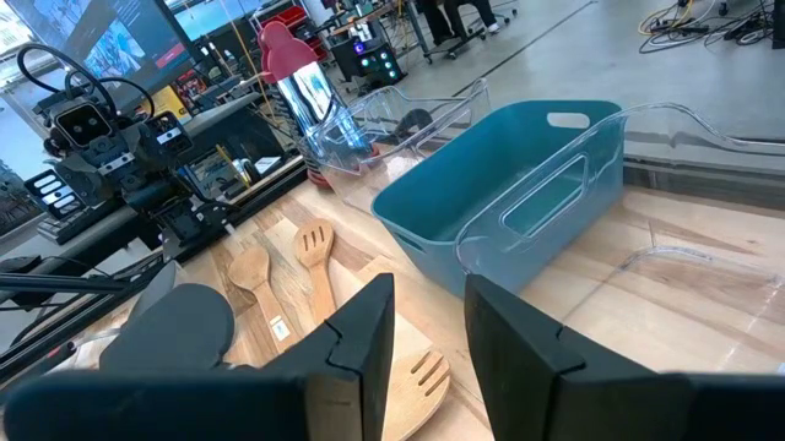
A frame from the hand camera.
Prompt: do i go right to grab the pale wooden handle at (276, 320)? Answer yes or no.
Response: No

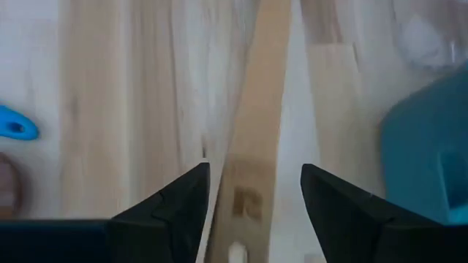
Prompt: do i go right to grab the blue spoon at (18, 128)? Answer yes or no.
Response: No

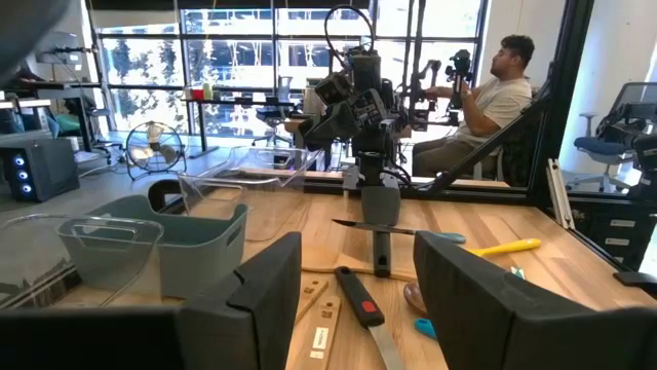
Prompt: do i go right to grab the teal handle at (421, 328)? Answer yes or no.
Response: Yes

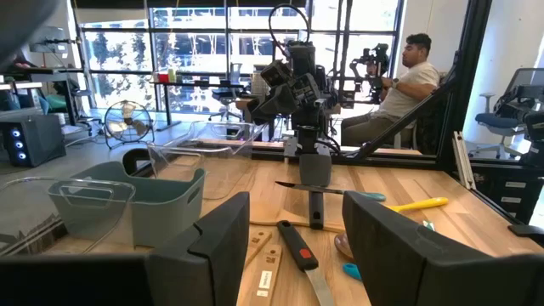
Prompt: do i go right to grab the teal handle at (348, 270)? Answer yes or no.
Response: Yes

